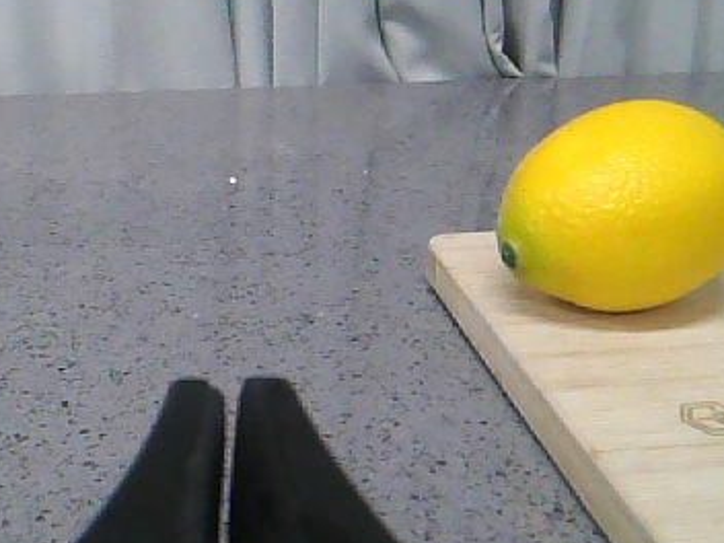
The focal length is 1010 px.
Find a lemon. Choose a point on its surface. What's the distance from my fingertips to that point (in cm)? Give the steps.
Where the fingertips would meet: pixel (227, 450), depth ≈ 11.6 cm
Lemon: pixel (630, 204), depth ≈ 30.7 cm
Forward = object depth − fingertip depth = 30.7 − 11.6 = 19.1 cm
Right of the fingertips ≈ 12.1 cm
Down from the fingertips ≈ -2.0 cm
Total distance = √(forward² + right² + down²) = √(19.1² + 12.1² + (-2.0)²) = 22.7 cm
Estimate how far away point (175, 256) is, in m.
0.44
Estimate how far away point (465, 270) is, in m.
0.37
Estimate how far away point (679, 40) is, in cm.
75.8
